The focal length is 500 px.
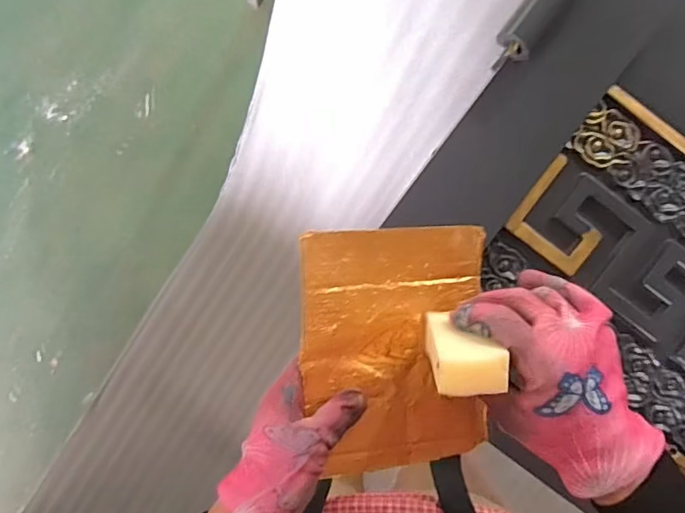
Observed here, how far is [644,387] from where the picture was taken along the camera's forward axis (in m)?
0.52

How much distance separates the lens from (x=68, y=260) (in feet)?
3.95

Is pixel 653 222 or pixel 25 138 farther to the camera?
pixel 25 138

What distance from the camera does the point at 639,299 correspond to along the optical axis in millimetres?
518

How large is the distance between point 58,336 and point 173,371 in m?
0.29

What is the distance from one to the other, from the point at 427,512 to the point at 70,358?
106.2cm

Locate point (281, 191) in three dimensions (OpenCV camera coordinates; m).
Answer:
(-0.129, -0.138, 1.059)

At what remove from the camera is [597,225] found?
0.51m

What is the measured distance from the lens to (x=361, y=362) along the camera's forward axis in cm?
35.8

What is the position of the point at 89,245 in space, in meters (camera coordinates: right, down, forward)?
(-0.606, -0.027, 1.194)

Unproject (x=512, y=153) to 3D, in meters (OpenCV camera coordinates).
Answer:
(0.191, -0.116, 0.561)

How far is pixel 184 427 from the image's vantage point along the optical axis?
1.21m

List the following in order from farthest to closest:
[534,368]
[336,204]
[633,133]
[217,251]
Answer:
[217,251] > [336,204] > [633,133] > [534,368]

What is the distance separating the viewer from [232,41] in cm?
116.4

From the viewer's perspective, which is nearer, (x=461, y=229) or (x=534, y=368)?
(x=534, y=368)

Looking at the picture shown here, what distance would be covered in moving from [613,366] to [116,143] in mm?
1173

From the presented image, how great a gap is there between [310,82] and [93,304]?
2.493 ft

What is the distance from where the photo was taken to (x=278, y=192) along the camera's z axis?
106.2cm

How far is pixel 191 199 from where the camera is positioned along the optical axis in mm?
1199

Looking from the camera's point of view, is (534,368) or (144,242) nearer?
(534,368)

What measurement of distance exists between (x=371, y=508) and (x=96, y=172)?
104.4 cm

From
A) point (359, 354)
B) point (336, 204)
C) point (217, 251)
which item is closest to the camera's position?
point (359, 354)

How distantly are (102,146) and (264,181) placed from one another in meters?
0.43
